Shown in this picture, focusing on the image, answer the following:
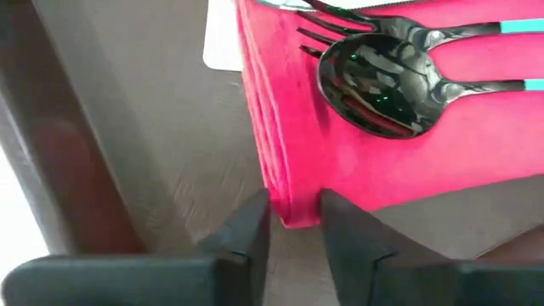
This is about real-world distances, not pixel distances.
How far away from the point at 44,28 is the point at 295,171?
131 millimetres

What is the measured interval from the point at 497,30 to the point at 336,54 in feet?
0.228

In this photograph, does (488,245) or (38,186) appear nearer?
(38,186)

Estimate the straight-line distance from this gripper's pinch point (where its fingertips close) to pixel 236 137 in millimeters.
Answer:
41

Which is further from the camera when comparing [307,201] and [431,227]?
[431,227]

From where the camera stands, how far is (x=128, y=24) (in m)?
0.126

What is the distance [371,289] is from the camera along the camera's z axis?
0.207 ft

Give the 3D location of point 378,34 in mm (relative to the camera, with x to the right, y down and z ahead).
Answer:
(41, -47, 106)

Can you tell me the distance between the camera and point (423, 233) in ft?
0.407

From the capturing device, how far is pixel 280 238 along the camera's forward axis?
12.2 centimetres

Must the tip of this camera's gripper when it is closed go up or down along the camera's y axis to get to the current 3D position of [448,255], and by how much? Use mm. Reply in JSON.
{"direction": "down", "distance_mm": 27}

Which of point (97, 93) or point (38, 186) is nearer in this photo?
point (38, 186)

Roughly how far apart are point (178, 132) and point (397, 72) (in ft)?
0.310

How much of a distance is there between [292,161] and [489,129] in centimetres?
8.3

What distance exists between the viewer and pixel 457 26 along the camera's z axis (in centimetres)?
11.1

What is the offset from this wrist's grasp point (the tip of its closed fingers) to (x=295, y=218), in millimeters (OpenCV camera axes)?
(-2, 5, -6)

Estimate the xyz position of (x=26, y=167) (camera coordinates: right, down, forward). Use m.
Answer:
(-0.091, 0.005, 0.100)

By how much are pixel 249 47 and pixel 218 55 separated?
0.023 metres

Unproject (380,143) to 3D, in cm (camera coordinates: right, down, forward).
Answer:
(4.3, -0.5, 11.0)

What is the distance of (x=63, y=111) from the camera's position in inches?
4.61

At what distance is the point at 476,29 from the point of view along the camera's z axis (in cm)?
11.1

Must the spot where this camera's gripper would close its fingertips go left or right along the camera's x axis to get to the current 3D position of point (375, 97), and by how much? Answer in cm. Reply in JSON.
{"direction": "right", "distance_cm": 2.8}

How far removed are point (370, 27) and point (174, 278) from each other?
0.113 m

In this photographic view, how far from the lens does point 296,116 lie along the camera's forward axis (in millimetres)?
105

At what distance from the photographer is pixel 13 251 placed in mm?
119
